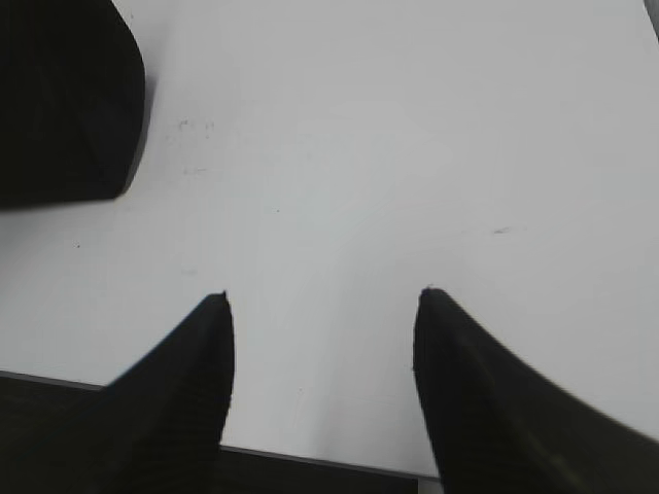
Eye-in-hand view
<question>I'd like the distance from the camera to the spot at pixel x=198, y=337. Use cm. Return JSON.</question>
<answer>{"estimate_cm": 9.5}</answer>
<question>which is deeper the spot at pixel x=456, y=424 or the spot at pixel x=288, y=396
Return JSON.</question>
<answer>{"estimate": "spot at pixel x=288, y=396"}</answer>
<question>What's the depth of the spot at pixel x=198, y=104 in this frame? Use cm. Return JSON.</question>
<answer>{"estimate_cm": 48.0}</answer>
<question>Is the gap between the camera and the bag at pixel x=61, y=102 smaller than 20 cm? Return JSON.</question>
<answer>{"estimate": false}</answer>
<question>Could you work out the distance between the spot at pixel x=549, y=474 and the bag at pixel x=61, y=102? Use cm. Return JSON.</question>
<answer>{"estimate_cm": 37.5}</answer>
<question>does the spot at pixel x=376, y=128 sit further than 110 cm away from the lens
Return JSON.</question>
<answer>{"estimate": false}</answer>
<question>How much is the distance from the spot at pixel x=456, y=424 to the spot at pixel x=65, y=371? Use cm. Return JSON.</question>
<answer>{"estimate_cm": 33.7}</answer>
